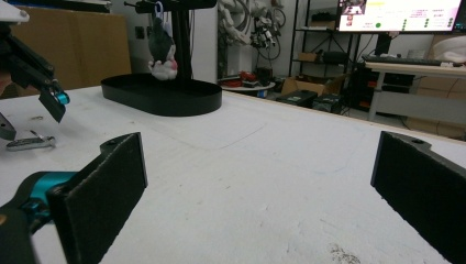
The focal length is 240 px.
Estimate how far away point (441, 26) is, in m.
1.301
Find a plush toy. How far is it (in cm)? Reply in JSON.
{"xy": [162, 47], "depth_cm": 47.8}
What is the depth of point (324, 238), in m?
0.170
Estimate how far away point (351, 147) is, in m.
0.307
